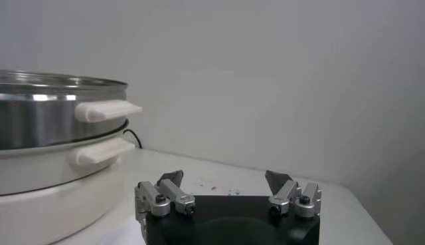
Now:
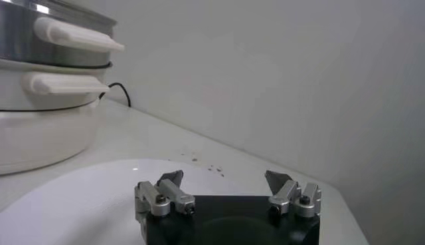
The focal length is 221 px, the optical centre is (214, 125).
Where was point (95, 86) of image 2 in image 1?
[124, 146]
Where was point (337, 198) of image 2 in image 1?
[349, 197]
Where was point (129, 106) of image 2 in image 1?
[141, 147]
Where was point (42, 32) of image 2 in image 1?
[82, 116]
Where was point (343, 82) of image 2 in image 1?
[331, 92]
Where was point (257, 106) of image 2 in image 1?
[259, 127]
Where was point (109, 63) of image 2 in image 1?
[126, 121]
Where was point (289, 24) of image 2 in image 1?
[273, 51]
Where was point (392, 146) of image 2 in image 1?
[387, 140]
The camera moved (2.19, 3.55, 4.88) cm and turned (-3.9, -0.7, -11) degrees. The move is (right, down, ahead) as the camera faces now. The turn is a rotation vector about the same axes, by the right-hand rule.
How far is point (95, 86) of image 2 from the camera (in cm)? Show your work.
In image 1: (124, 146)
Lens distortion: small
With the camera's turn undone = (124, 146) rotated by (3.9, 0.7, 11) degrees = (126, 114)
Shift in x = 126 - 95 = 31 px
Pixels from centre = 126 - 214 = -88 px
Depth = (focal length × move right - pixels from centre × move ahead) / shift = (221 × 2.19 - (-88) × 4.88) / 31 = (483.99 - (-429.44)) / 31 = 913.43 / 31 = 29.5 cm
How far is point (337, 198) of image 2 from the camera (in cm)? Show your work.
In image 1: (349, 197)
Lens distortion: small
With the camera's turn undone = (349, 197) rotated by (3.9, 0.7, 11) degrees = (335, 205)
Shift in y = 205 - 198 = 7 px, too small to triangulate
Depth by eye ≈ 49.2 cm
